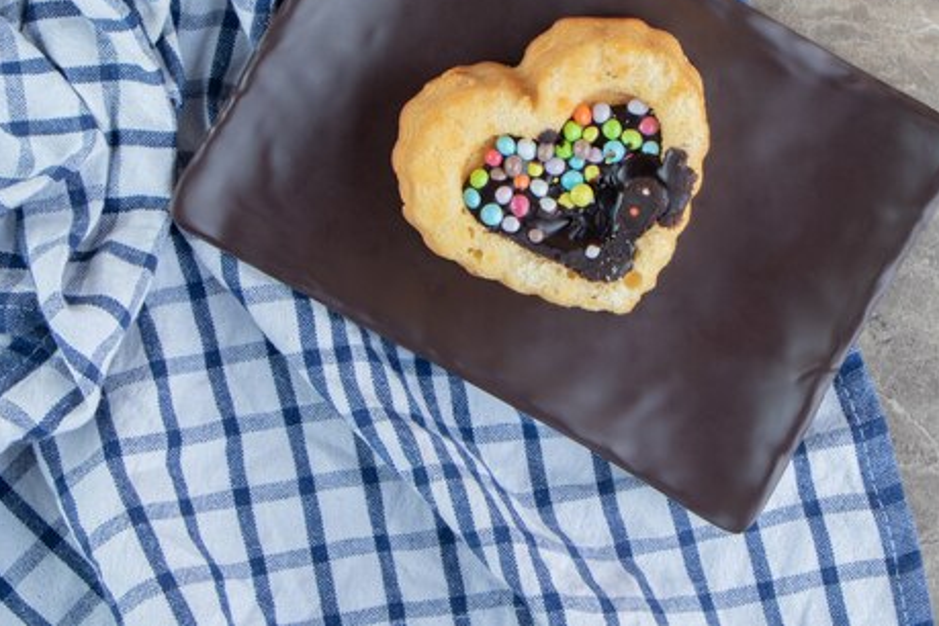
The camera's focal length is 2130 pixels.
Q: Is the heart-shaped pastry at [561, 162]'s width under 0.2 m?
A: yes
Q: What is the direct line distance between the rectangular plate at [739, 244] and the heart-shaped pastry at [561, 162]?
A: I get 0.070 m.
